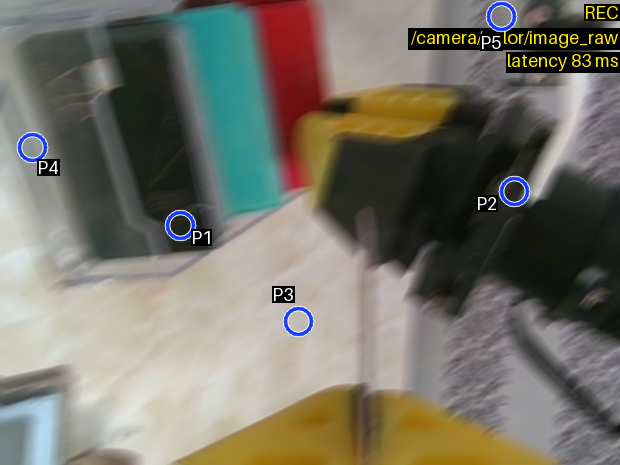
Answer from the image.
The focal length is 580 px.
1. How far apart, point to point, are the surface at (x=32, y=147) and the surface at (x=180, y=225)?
0.063 m.
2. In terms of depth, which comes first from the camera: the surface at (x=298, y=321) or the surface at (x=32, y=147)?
The surface at (x=32, y=147).
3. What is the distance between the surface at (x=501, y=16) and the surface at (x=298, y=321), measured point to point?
0.292 m.
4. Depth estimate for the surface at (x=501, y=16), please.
0.178 m.
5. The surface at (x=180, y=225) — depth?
0.229 m.
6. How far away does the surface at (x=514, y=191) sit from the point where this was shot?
0.189 m.
